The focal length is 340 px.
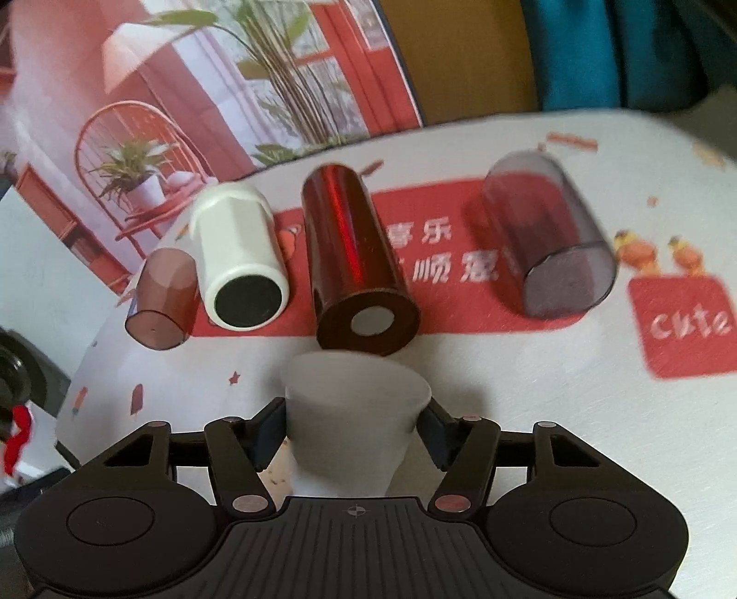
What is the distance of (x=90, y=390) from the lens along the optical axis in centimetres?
36.4

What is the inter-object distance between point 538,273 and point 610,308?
73 millimetres

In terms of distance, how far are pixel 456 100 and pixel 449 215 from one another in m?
0.363

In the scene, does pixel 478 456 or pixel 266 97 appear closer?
pixel 478 456

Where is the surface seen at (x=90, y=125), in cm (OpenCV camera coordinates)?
(-67.6, -50.9, 58.2)

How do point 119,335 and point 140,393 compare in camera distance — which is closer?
point 140,393

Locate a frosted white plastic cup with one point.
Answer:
(353, 410)

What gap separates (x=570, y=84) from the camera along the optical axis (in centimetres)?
29.3

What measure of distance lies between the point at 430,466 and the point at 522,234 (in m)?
0.137

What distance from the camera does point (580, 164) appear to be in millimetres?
256

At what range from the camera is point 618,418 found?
139 mm

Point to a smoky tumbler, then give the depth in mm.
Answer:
(548, 235), 155 mm

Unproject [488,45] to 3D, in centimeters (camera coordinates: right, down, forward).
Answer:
(19.3, -39.1, 34.0)

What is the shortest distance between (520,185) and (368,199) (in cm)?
12.2

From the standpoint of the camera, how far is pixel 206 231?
275 millimetres

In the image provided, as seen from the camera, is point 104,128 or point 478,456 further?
point 104,128

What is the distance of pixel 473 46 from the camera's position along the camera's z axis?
360mm

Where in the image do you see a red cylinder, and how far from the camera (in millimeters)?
[355, 263], 204 millimeters

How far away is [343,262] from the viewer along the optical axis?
208 millimetres

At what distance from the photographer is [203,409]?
0.260 m

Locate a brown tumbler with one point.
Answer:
[164, 302]
